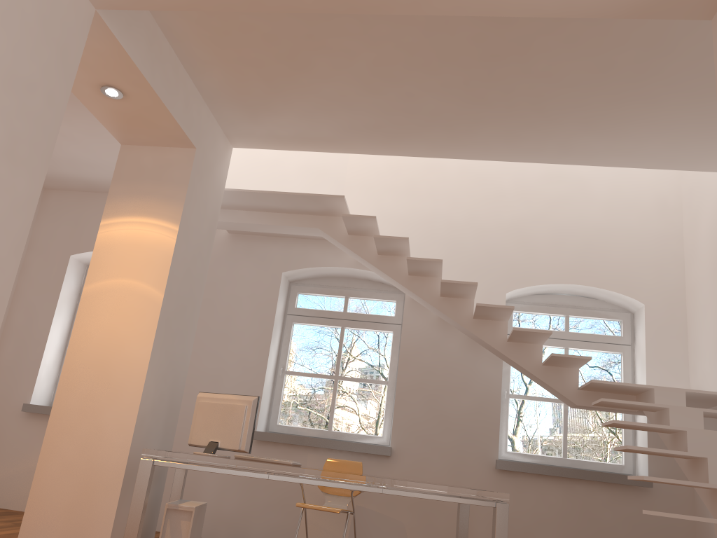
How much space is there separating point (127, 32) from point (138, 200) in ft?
4.56

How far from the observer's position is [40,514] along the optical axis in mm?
4086

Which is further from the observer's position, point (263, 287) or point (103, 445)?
point (263, 287)

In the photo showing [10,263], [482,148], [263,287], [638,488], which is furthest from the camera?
[263,287]

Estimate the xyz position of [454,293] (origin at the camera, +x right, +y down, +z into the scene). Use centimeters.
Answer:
(83, 22, 539)

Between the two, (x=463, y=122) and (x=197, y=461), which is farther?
(x=463, y=122)

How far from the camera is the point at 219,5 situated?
10.7 ft

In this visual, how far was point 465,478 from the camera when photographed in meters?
5.65

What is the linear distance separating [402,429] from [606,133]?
3.15 meters

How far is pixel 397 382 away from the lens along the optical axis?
19.7ft

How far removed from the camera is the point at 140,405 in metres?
4.25

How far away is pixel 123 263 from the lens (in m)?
4.60

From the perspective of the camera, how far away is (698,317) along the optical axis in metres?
5.61

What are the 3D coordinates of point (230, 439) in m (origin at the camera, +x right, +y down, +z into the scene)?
(-0.85, 1.13, 4.13)

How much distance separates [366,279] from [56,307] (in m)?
3.34

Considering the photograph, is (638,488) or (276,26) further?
(638,488)

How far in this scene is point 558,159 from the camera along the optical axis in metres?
5.13

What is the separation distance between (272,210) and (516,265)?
2484mm

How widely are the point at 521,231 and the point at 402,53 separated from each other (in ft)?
9.32

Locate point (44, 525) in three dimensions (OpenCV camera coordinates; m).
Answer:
(-2.05, 1.68, 4.06)

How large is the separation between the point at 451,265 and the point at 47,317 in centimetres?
432

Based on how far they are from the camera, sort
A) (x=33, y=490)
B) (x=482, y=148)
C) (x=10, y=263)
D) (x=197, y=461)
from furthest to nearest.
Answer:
(x=482, y=148)
(x=33, y=490)
(x=197, y=461)
(x=10, y=263)

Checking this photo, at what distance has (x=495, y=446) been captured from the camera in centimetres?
571
